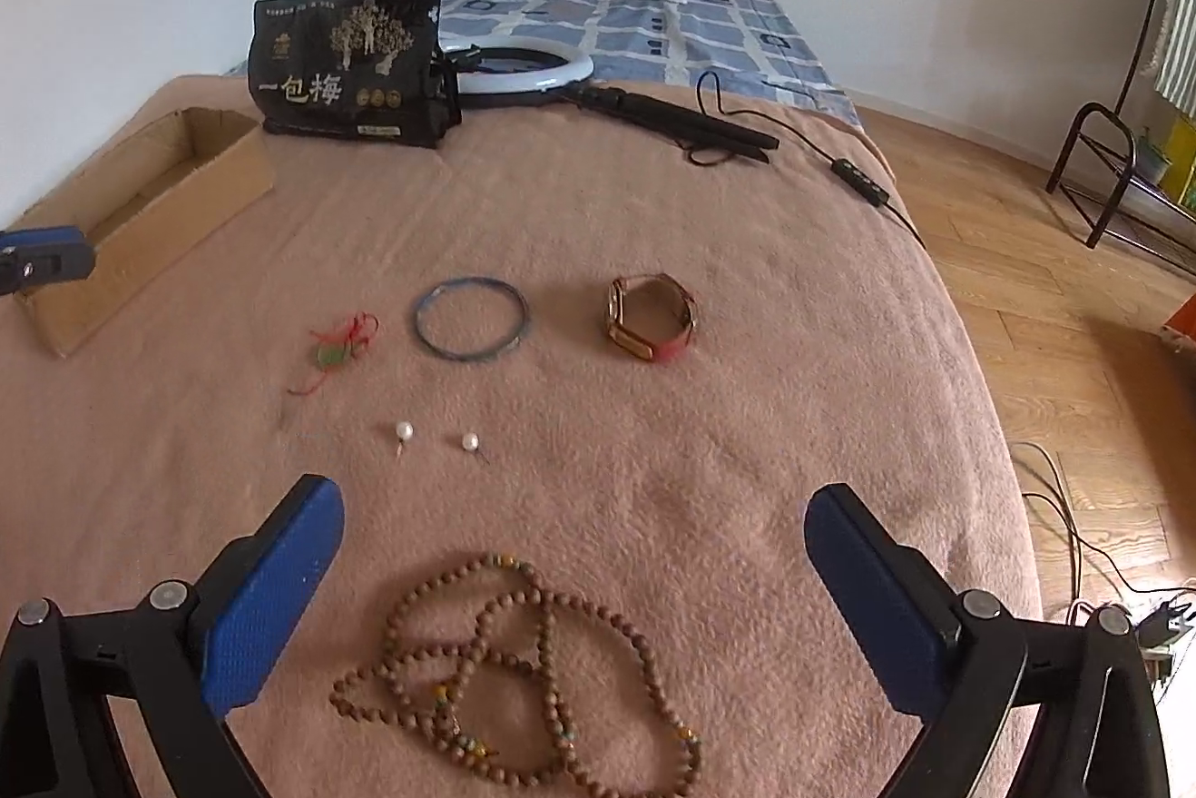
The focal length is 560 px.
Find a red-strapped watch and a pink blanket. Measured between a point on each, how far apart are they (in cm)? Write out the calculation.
Red-strapped watch: pixel (622, 327), depth ≈ 31.9 cm
Pink blanket: pixel (723, 449), depth ≈ 28.1 cm
Gap across the image ≈ 8.2 cm
Depth gap = 31.9 - 28.1 = 3.8 cm
Distance = √(gap across the image² + depth gap²) = √(8.2² + 3.8²) = 9.0 cm
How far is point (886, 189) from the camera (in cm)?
50.2
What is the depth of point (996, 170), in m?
1.383
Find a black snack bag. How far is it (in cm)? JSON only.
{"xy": [335, 64], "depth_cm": 48.0}
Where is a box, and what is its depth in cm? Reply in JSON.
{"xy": [112, 204], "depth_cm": 41.5}
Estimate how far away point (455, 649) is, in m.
0.199
